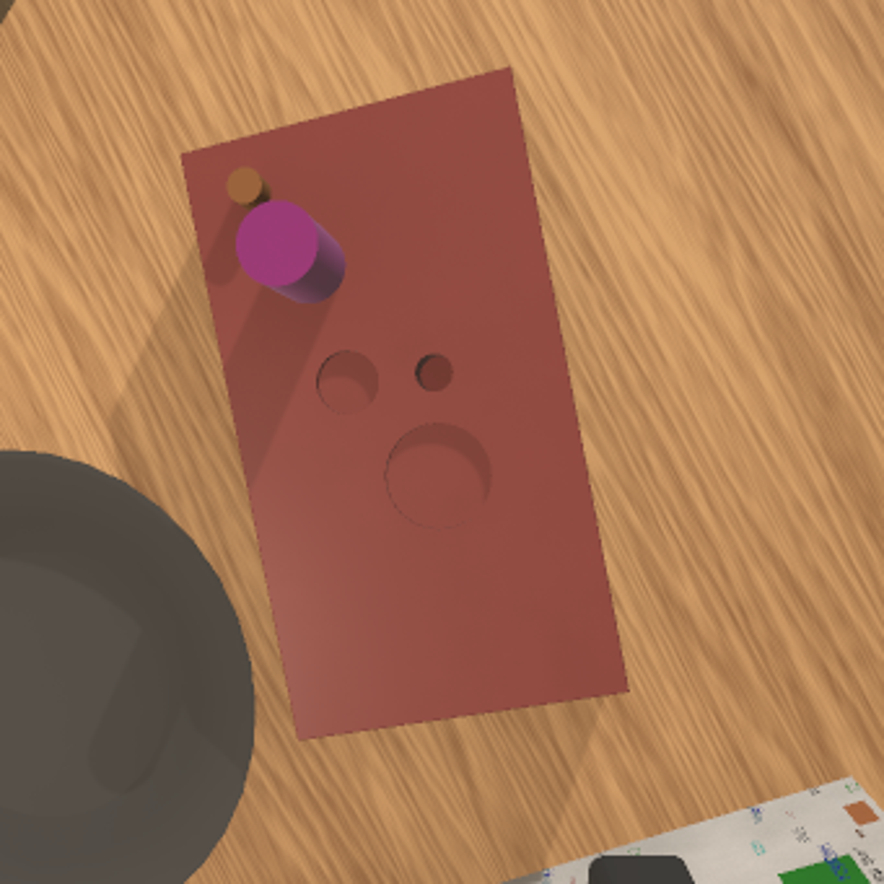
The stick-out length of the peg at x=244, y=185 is 1.2 cm.
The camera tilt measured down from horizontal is 85°.
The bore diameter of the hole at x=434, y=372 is 1.2 cm.
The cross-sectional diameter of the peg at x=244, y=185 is 1.2 cm.
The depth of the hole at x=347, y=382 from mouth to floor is 0.4 cm.
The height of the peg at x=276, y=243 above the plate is 4.2 cm.
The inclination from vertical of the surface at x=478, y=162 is 90°.
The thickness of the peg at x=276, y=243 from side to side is 2.5 cm.
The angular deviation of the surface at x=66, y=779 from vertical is 90°.
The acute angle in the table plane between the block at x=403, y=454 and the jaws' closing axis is 79°.
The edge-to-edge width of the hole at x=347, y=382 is 2.1 cm.
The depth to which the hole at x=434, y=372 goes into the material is 1.5 cm.
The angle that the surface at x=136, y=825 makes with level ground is 26°.
